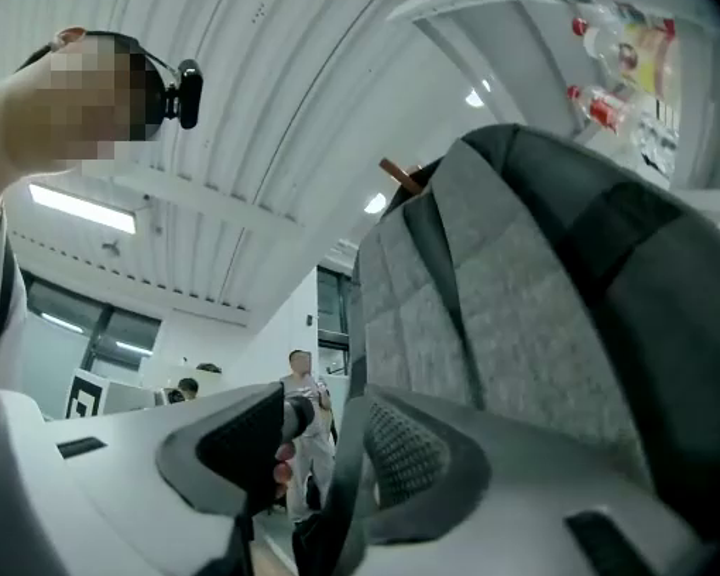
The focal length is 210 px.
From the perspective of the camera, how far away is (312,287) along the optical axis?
4.041 m

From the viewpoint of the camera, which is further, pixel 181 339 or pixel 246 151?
pixel 181 339

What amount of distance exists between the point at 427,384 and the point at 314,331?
369.5 cm

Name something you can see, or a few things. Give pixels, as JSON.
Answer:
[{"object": "backpack", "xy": [535, 278]}]

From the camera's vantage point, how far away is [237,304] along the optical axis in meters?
2.745

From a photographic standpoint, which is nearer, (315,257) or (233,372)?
(315,257)

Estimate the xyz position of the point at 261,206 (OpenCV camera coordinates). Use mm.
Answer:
(-806, -680, 1578)

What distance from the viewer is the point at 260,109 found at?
97.5cm

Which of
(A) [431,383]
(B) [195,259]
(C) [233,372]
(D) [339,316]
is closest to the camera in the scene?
(A) [431,383]

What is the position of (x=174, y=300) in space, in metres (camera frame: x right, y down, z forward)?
(-2.520, 0.201, 2.272)

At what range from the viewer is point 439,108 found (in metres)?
1.105

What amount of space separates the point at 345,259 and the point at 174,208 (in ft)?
10.591

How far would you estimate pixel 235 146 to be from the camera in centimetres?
112.0

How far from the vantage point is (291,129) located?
113.2cm

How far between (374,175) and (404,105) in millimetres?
512

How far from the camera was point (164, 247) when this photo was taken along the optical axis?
1664 millimetres

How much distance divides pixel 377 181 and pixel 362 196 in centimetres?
15.9

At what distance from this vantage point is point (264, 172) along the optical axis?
1.343m
